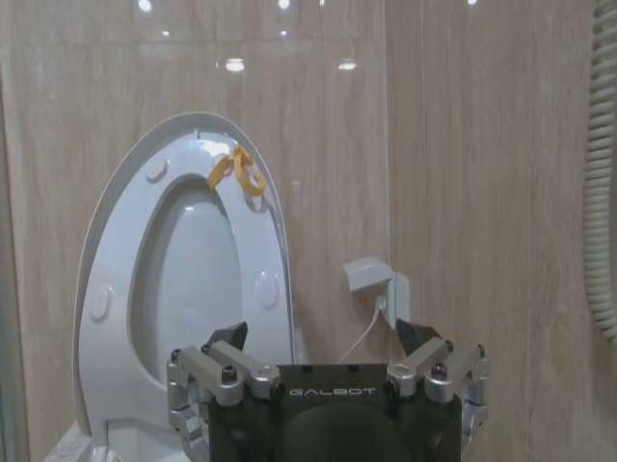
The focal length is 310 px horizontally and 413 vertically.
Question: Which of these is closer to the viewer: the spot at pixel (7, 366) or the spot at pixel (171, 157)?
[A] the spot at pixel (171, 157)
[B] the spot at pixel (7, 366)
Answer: A

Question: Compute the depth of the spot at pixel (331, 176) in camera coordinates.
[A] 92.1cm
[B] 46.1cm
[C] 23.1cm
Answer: A

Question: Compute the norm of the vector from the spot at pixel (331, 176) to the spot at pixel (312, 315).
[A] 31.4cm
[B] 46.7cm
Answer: A

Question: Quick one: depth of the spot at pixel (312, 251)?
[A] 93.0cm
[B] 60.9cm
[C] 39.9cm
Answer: A

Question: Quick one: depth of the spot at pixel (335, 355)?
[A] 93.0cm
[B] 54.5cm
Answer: A

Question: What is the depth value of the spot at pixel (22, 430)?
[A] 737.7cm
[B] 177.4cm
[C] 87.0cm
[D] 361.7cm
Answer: C

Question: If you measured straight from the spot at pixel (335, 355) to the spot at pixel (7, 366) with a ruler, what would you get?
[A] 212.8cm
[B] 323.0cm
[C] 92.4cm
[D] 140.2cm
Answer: C

